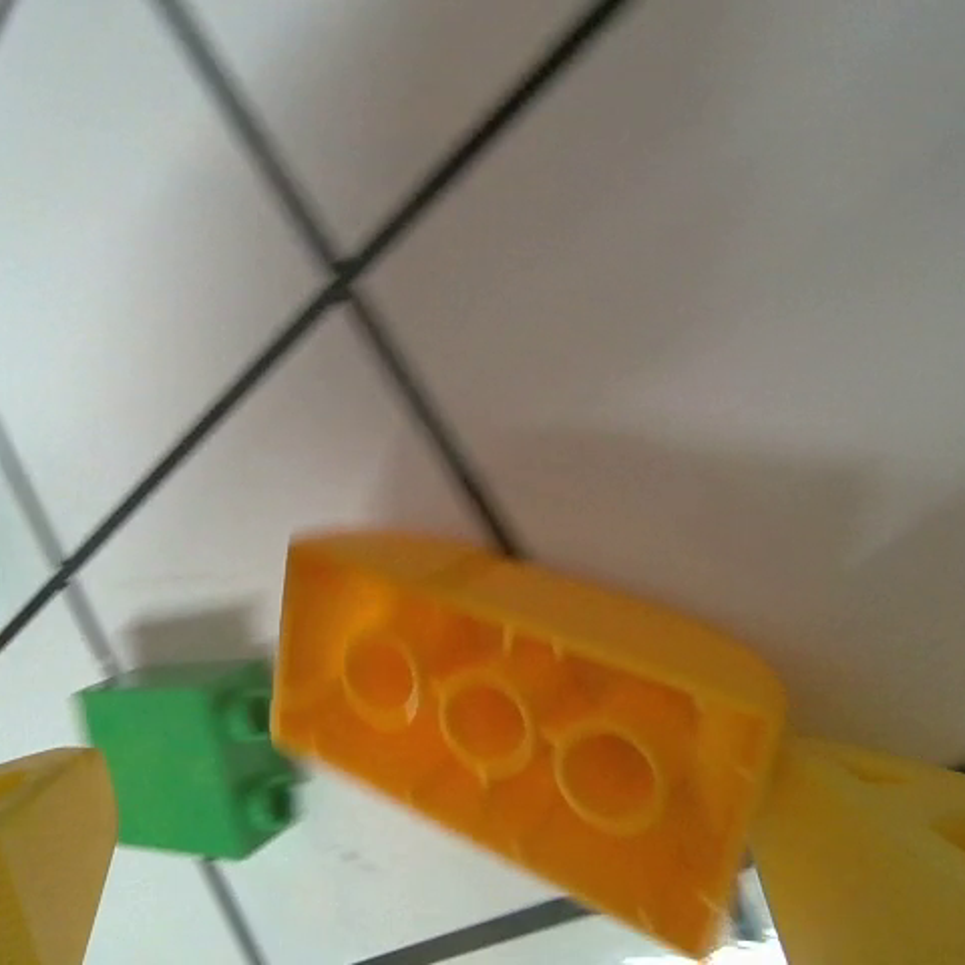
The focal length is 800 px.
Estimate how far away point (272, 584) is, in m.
0.144
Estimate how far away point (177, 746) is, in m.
0.141
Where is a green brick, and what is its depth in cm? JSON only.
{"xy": [200, 775], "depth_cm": 13.9}
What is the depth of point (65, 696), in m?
0.186
